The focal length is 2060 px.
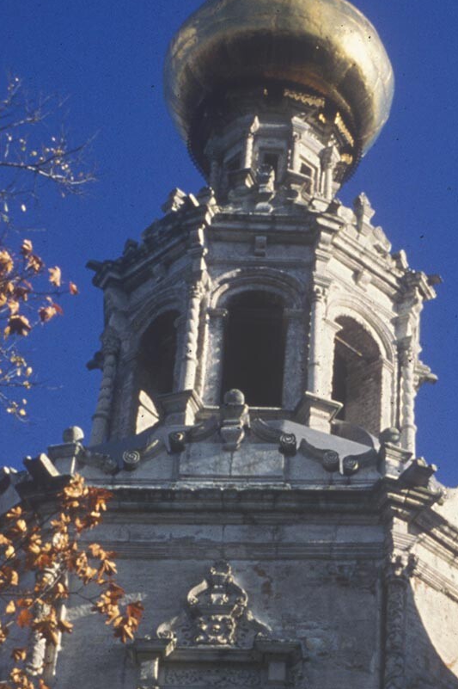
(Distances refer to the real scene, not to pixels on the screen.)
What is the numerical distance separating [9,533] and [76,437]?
6.10ft

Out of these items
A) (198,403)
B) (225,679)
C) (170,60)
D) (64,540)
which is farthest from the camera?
(170,60)

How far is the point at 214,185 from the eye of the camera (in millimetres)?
29628

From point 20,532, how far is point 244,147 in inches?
363

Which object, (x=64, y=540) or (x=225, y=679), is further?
(x=225, y=679)

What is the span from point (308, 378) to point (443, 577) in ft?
13.1

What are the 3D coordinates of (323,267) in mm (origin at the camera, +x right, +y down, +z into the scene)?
(1246, -1016, 27149)

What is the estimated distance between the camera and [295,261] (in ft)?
89.6

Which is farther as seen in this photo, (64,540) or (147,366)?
(147,366)

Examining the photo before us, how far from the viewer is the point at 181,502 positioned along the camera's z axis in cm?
2292

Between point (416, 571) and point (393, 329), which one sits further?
point (393, 329)

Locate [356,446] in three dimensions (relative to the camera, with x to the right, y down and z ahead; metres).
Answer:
(1.55, 1.23, 24.98)

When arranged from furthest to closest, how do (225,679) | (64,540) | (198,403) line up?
(198,403) > (225,679) > (64,540)

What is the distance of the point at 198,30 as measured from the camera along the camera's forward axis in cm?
3045

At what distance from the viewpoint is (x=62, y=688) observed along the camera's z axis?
2179 cm

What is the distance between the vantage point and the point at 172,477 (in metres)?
23.3

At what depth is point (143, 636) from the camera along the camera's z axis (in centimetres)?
2196

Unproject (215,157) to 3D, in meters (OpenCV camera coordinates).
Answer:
(-0.20, -2.72, 30.27)

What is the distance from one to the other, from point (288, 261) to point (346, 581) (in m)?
6.16

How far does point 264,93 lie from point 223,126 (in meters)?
0.76

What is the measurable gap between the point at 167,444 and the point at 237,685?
3331mm

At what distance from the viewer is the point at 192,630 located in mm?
22070

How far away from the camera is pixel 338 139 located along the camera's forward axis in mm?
30484
